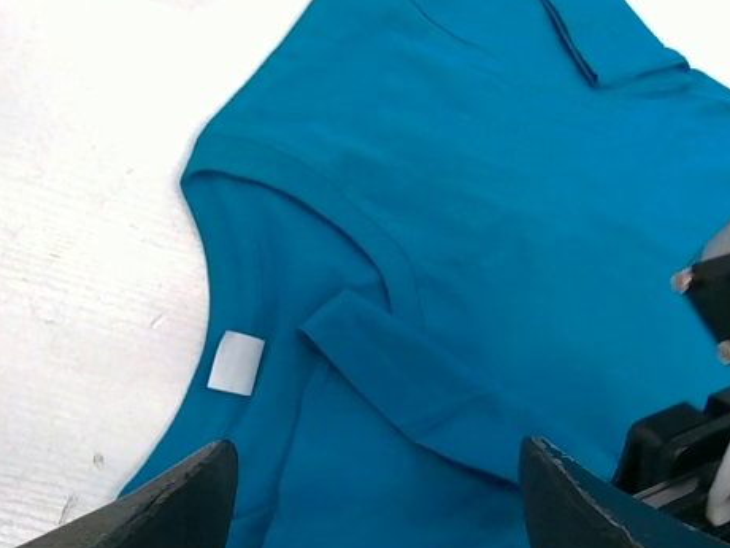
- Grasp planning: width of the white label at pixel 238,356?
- Best guess: 19 mm.
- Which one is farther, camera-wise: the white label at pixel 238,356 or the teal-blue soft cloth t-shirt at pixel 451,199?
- The farther one is the teal-blue soft cloth t-shirt.
